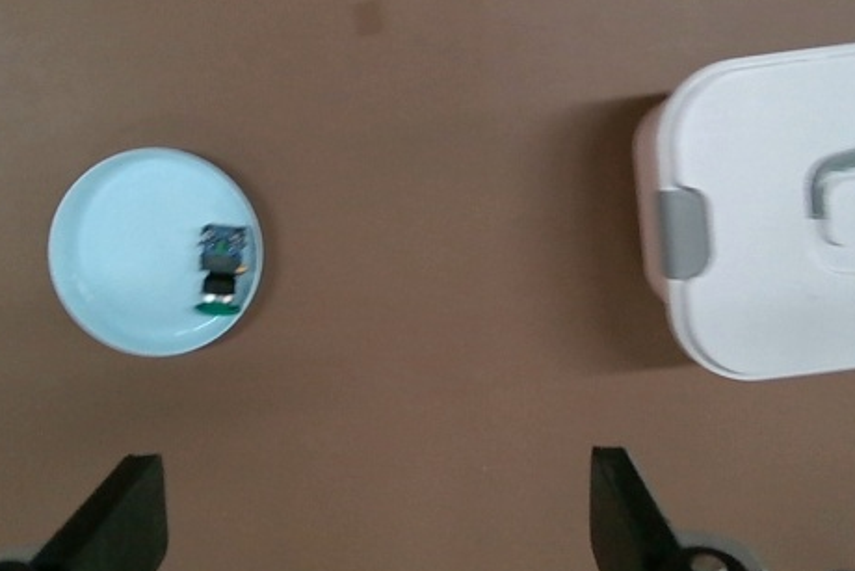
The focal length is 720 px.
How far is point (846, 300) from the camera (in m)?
0.526
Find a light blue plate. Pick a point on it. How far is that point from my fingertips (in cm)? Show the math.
Where the fingertips would meet: at (382, 462), depth ≈ 16.4 cm
Light blue plate: at (127, 274), depth ≈ 65.2 cm
Forward = object depth − fingertip depth = 65.2 − 16.4 = 48.8 cm
Right of the fingertips ≈ -26.2 cm
Down from the fingertips ≈ 1.4 cm
Total distance = √(forward² + right² + down²) = √(48.8² + (-26.2)² + 1.4²) = 55.4 cm
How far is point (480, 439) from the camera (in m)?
0.684
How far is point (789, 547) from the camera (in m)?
0.708
